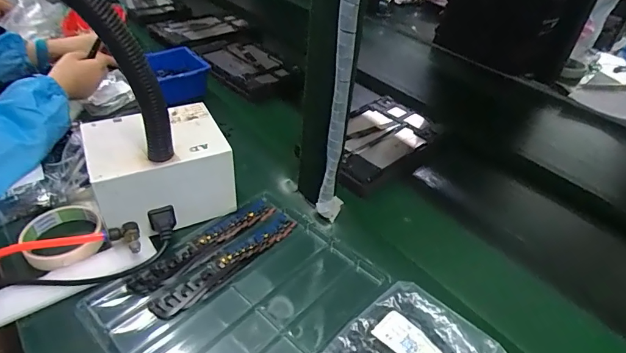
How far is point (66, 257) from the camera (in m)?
0.467
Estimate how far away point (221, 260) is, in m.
0.477
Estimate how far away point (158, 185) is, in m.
0.473
